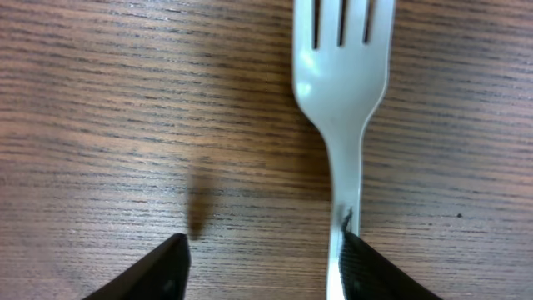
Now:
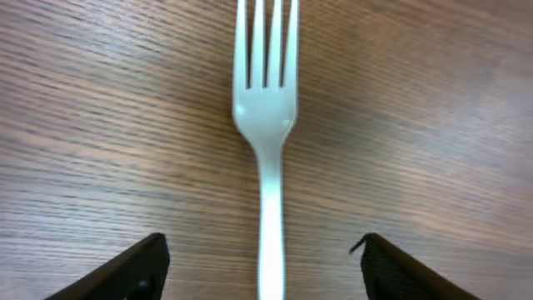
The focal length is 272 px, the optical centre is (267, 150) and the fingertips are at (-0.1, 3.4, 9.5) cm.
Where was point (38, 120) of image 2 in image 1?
[90, 116]
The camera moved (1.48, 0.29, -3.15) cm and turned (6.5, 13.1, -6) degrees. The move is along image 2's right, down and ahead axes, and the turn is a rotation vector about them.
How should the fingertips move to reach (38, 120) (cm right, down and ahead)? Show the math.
Same point in image 1: (90, 116)
Lens distortion: small
With the camera's turn undone = (90, 116) rotated by (-6.5, -13.1, 6) degrees = (-8, 118)
Parallax in x = -8 - 38 = -46 px
Pixels from centre = -8 - 267 = -275 px
Depth = (focal length * move right - pixels from centre * move ahead) / parallax = (272 * 1.48 - (-275) * (-3.15)) / (-46) = (402.56 - 866.25) / (-46) = -463.69 / (-46) = 10.1 cm
Right of the camera = (x - centre x) * depth / focal length = (38 - 267) * 10.1 / 272 = -8.5 cm
Down from the camera = (y - centre y) * depth / focal length = (120 - 150) * 10.1 / 272 = -1.1 cm
From the fingertips = (right, down, depth) - fingertips = (-8.5, -1.1, 10.1) - (-0.1, 3.4, 9.5) = (-8.4, -4.5, 0.6) cm
If I closed now, would that point be between the fingertips? no
